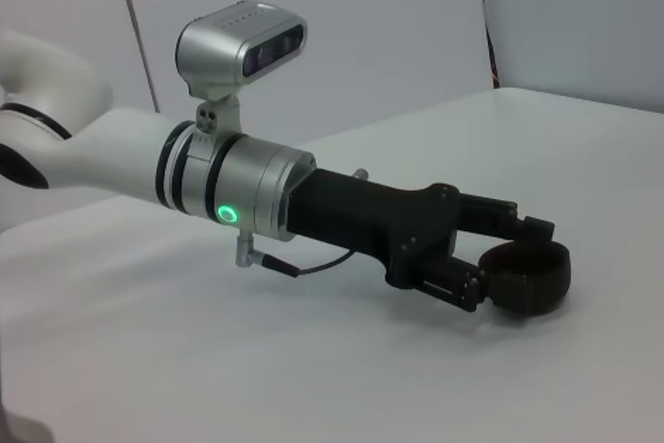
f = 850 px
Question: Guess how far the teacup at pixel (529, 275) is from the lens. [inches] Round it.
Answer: 19 inches.

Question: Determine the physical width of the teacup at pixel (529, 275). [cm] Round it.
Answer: 5 centimetres.

